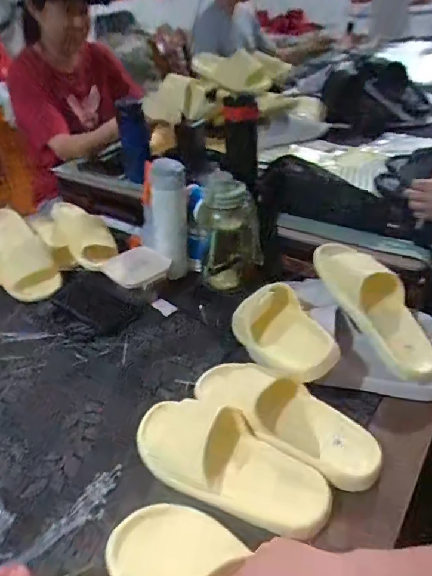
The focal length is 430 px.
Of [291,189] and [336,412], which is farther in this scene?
[291,189]

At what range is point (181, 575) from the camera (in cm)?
44.7

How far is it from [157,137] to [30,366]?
2.167ft

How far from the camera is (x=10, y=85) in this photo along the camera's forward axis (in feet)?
4.51

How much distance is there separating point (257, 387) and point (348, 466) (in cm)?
14.0

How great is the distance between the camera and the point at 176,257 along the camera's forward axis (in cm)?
89.6

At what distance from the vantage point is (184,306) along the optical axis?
785 mm

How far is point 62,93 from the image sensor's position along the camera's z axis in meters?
1.43

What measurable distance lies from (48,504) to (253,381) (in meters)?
0.28

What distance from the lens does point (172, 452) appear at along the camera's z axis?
51.8 centimetres

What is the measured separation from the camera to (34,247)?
0.88m

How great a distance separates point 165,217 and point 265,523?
567 mm

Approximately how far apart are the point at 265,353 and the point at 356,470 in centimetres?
18.7

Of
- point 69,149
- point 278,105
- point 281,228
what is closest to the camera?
point 281,228

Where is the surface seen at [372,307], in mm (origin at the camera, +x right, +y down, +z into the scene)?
(227, 28, 621)

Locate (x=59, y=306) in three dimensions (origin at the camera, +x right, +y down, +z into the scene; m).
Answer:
(-0.294, 0.035, 0.804)

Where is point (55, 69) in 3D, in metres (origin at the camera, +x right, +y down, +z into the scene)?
(-0.527, -0.719, 1.403)

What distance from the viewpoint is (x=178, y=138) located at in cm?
102.7

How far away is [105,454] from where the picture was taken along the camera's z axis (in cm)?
54.7

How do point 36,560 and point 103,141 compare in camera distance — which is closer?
point 36,560

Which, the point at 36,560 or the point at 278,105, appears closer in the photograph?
the point at 36,560

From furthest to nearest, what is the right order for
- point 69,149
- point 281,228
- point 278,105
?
1. point 69,149
2. point 278,105
3. point 281,228

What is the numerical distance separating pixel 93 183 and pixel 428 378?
34.91 inches
